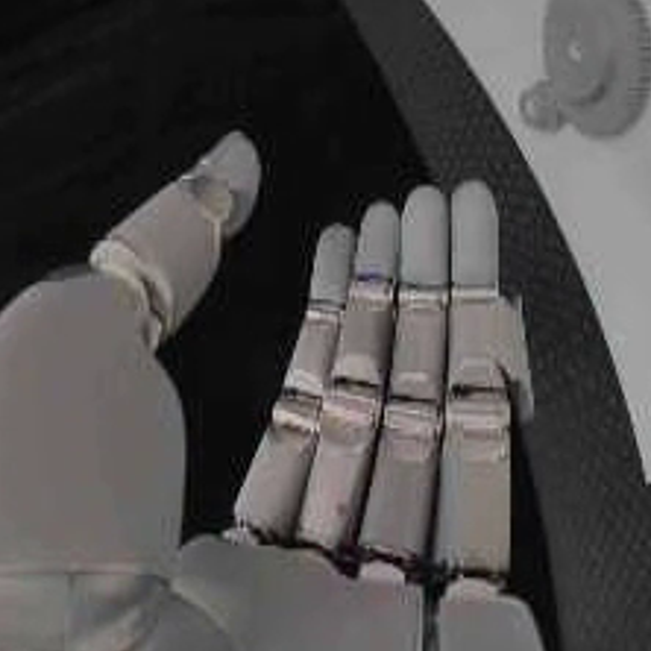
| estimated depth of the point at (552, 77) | 15.1 cm |
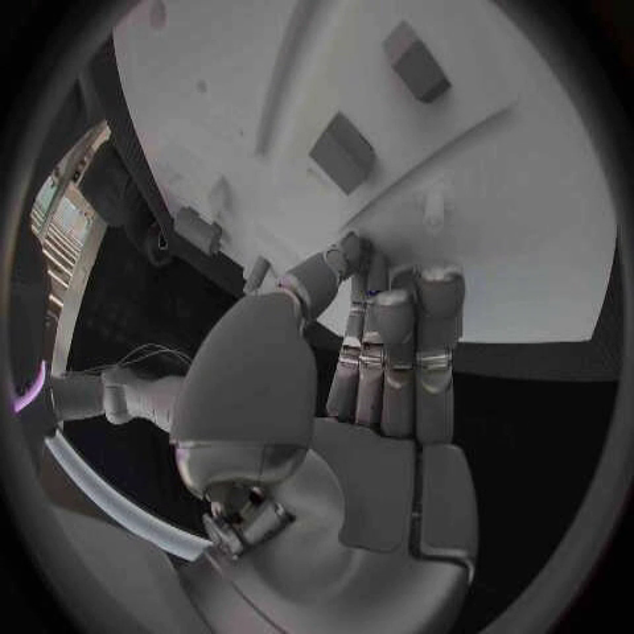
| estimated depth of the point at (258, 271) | 17.6 cm |
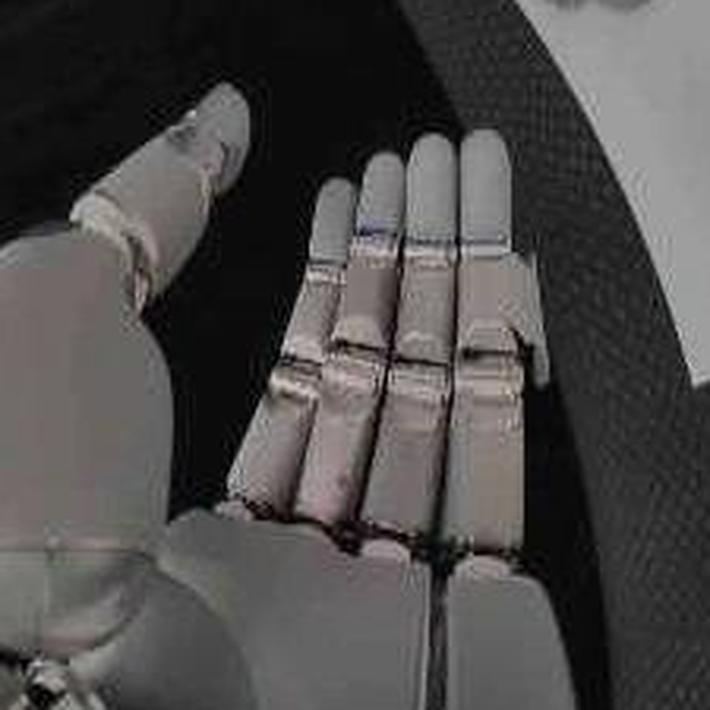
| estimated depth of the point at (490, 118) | 24.4 cm |
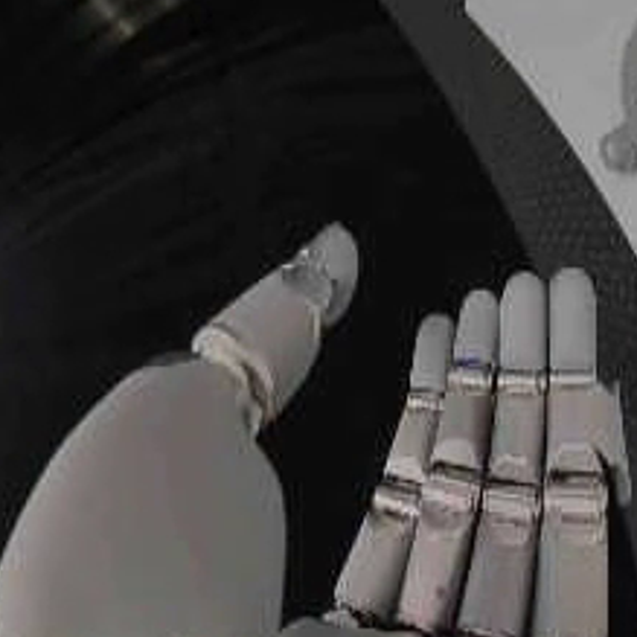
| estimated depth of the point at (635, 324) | 16.9 cm |
